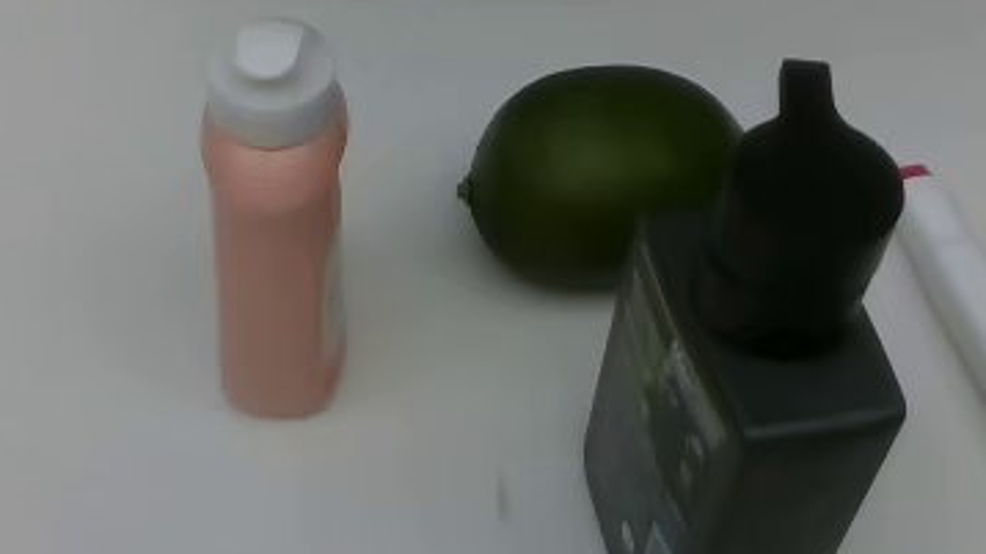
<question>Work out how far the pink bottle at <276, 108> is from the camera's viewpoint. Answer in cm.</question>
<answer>approx. 35.0 centimeters</answer>
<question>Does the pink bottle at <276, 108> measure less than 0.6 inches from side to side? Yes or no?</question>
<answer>no</answer>
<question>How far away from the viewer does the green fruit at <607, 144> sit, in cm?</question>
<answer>approx. 43.1 centimeters</answer>
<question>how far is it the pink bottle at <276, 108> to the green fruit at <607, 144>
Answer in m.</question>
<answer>approx. 0.115 meters</answer>
